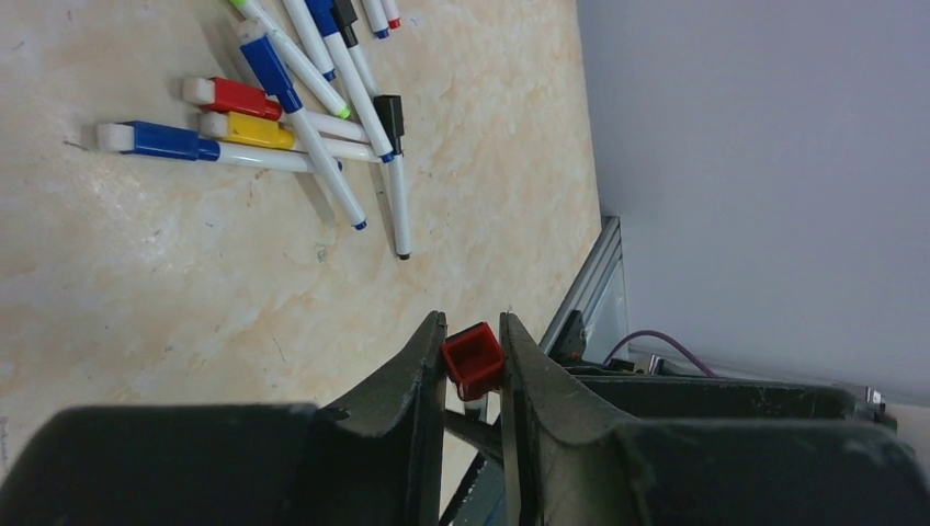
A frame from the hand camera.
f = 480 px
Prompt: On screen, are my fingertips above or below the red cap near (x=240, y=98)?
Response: below

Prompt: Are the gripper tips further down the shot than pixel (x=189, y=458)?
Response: no

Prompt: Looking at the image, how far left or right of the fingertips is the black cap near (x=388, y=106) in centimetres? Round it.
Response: left: 5 cm

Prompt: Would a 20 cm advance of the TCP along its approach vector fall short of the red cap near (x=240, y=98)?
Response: no

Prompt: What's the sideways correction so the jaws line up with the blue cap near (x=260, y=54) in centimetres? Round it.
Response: left: 9 cm

